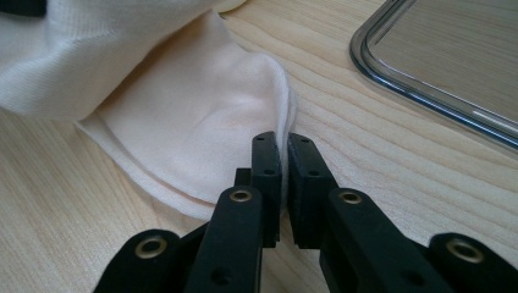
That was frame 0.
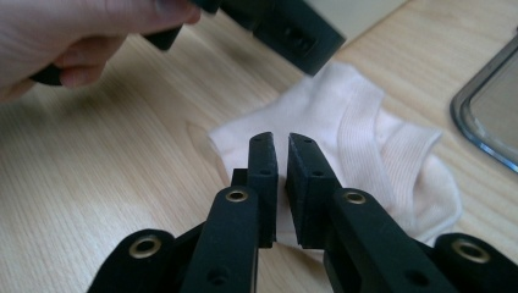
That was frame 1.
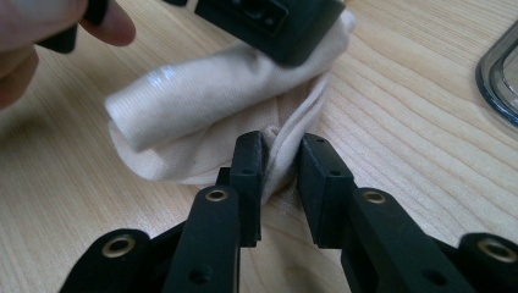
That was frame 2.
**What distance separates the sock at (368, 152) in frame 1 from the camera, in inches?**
approx. 4.0 in

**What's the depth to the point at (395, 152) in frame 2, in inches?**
approx. 4.4 in

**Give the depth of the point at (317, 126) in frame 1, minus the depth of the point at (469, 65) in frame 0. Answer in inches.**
-0.9 in

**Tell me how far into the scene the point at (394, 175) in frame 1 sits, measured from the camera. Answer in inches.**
approx. 4.1 in

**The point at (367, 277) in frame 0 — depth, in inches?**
approx. 1.9 in

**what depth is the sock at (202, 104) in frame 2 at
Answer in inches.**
approx. 2.8 in

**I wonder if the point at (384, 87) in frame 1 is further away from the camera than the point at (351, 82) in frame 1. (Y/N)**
Y

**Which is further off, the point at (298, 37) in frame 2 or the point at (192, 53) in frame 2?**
the point at (192, 53) in frame 2

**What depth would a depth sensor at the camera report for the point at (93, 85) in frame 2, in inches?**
approx. 5.7 in

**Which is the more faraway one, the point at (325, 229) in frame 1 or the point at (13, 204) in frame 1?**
the point at (13, 204) in frame 1

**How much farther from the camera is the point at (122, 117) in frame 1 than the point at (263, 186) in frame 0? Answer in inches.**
3.6 in

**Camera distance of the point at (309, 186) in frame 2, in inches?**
approx. 3.2 in

